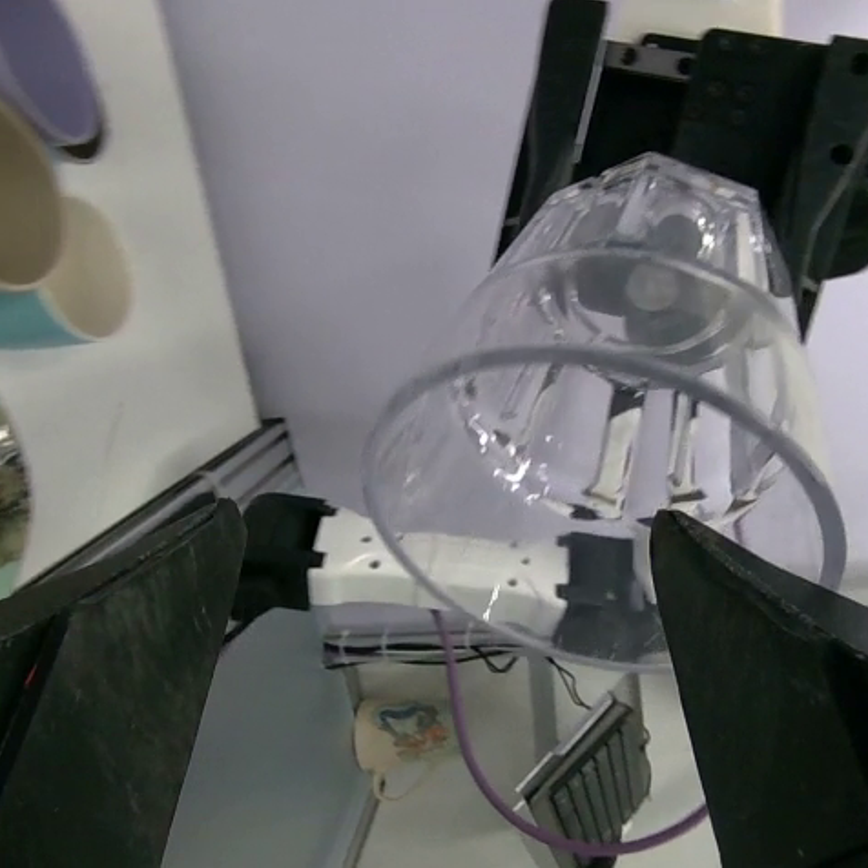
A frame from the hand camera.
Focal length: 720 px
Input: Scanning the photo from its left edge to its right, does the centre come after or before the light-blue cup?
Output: After.
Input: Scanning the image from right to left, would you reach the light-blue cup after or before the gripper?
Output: After.
